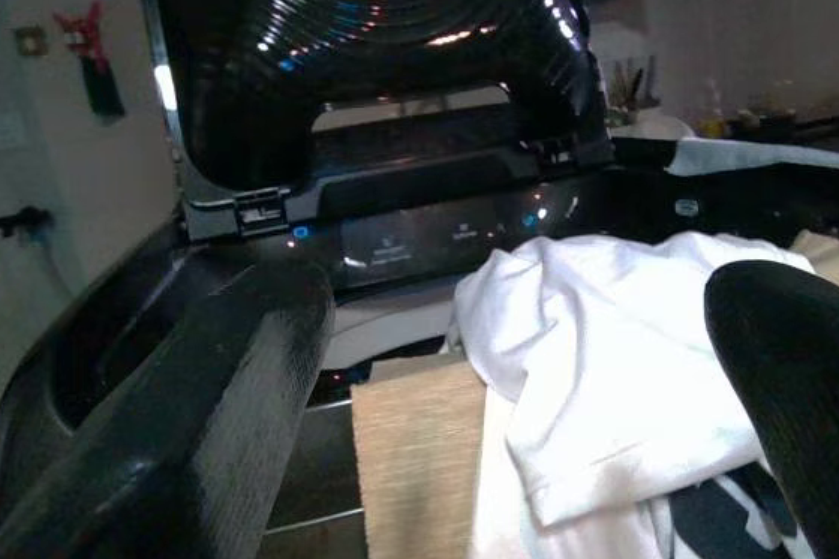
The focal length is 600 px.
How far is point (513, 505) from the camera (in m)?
0.262
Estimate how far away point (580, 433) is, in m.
0.251
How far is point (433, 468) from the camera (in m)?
0.266
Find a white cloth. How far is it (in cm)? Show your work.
Location: (583, 328)
Edges: (617, 240), (689, 482)
Size in pixels = sqrt((689 - 617)^2 + (482 - 240)^2) = 252 px
Actual size ≈ 12.1 cm
Distance from the camera = focal length * actual size / size in pixels = 600 * 12.1 / 252 = 28.8 cm
